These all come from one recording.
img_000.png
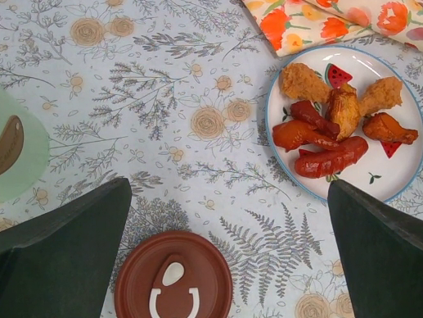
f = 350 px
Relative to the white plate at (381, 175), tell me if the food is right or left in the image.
Left

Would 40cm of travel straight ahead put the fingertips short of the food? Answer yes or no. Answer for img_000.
No

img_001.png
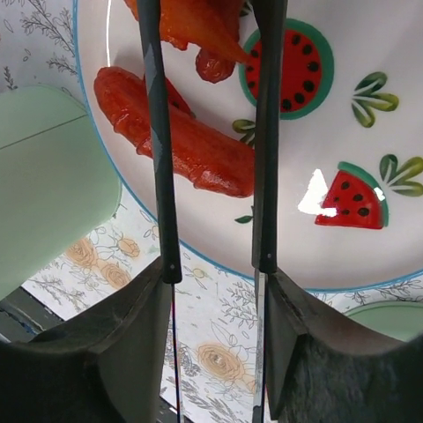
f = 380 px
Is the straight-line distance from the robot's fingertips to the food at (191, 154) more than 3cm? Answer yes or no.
Yes

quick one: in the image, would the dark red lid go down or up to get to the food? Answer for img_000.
Up

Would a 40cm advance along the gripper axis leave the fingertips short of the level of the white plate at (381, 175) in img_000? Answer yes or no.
No

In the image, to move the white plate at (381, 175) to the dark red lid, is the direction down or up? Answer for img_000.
Down

